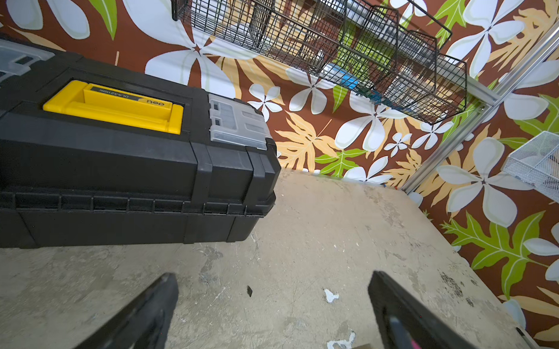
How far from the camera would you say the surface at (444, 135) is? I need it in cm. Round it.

about 74 cm

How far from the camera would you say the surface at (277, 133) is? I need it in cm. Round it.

about 56 cm

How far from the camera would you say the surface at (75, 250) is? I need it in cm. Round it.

about 27 cm

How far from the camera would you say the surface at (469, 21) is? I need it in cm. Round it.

about 49 cm

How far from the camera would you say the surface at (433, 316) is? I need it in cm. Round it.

about 7 cm

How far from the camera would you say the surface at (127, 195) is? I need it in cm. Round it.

about 23 cm

